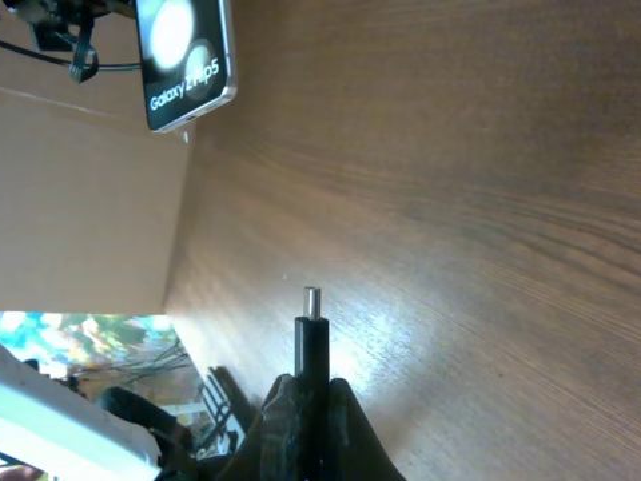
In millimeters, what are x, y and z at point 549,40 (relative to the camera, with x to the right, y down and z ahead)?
(154, -134, 289)

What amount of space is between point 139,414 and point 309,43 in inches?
64.82

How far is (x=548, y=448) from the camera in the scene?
0.872 feet

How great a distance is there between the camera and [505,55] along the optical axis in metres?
0.316

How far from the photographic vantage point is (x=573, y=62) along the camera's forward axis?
27.4 cm

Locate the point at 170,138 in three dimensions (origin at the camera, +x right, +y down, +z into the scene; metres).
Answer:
(-0.303, -0.206, 0.871)

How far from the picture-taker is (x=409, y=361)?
1.192ft

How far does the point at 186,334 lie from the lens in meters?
0.820

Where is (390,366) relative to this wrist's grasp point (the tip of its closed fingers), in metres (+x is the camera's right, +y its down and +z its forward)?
(0.061, 0.076, 0.285)

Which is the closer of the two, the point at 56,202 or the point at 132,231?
the point at 56,202

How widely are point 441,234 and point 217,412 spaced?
431mm

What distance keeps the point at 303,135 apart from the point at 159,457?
1.266ft

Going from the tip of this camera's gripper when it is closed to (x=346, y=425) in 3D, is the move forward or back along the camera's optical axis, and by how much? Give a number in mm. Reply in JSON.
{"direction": "back", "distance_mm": 26}

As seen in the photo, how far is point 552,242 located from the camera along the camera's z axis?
27.5 cm

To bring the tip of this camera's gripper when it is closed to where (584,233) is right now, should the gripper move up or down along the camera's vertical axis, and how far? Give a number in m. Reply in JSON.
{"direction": "up", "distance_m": 0.039}

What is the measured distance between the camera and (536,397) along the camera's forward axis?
10.81 inches

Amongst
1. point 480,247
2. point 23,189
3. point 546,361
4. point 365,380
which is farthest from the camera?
point 23,189

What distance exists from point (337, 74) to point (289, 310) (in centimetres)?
28.2

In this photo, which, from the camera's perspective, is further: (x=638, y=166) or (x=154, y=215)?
(x=154, y=215)

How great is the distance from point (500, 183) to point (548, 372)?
130mm

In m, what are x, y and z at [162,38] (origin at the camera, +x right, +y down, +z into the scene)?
(-0.080, -0.102, 0.217)

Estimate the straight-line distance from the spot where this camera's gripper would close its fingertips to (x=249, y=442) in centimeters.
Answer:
3.3

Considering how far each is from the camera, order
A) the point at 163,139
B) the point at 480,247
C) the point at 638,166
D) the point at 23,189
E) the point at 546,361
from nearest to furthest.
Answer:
the point at 638,166 < the point at 546,361 < the point at 480,247 < the point at 23,189 < the point at 163,139

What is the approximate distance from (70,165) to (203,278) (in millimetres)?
328

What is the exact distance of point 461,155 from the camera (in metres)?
0.339

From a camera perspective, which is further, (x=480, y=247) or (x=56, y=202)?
(x=56, y=202)

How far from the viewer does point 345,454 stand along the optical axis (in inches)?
2.39
